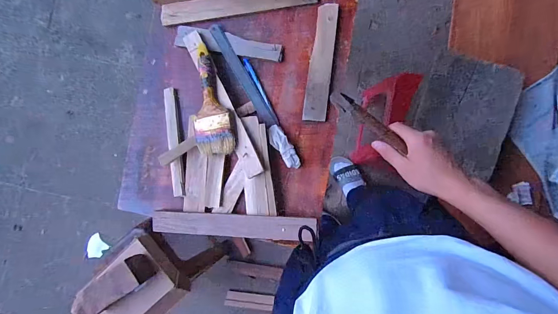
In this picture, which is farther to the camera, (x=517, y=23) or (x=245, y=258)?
(x=245, y=258)

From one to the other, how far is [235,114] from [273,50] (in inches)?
5.65

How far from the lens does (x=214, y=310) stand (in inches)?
58.79

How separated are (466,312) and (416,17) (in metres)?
1.55

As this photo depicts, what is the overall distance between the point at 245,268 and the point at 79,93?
1.30 metres

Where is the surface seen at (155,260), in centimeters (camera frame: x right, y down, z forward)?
(-43.6, 36.6, 108.6)

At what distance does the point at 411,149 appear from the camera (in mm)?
465

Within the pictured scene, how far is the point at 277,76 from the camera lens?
57.9 cm

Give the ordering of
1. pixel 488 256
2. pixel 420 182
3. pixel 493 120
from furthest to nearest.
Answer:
1. pixel 493 120
2. pixel 420 182
3. pixel 488 256

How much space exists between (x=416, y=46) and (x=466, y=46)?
0.892ft

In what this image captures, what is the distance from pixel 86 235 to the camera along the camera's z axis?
1698 millimetres

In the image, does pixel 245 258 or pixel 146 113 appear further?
pixel 245 258

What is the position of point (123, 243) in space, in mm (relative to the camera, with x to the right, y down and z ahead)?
(-569, 315, 1123)

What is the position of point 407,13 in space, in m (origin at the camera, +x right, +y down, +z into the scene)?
(0.614, -0.683, 1.464)

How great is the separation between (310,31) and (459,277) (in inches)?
18.34

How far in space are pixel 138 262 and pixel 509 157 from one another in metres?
1.23

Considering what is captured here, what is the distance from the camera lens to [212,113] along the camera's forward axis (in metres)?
0.55

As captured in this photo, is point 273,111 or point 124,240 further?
point 124,240

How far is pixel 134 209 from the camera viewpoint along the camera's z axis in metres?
0.60

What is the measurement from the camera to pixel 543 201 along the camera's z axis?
3.027 feet

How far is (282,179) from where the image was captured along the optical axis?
567 millimetres

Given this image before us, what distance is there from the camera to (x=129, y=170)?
622 millimetres

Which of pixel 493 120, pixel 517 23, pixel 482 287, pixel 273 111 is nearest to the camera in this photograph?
pixel 482 287
